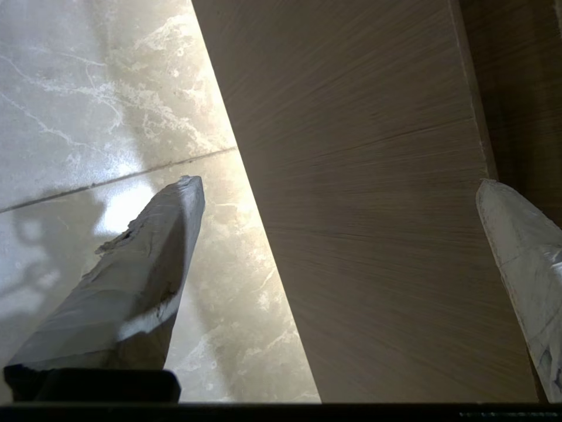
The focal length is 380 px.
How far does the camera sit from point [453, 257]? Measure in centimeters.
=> 17.5 centimeters
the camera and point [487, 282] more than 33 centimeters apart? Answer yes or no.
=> No
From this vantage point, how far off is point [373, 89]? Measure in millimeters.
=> 187 millimeters
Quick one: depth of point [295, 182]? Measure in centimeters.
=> 28.8 centimeters
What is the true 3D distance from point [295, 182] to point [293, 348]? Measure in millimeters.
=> 418 millimeters
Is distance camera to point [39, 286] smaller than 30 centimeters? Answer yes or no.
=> No
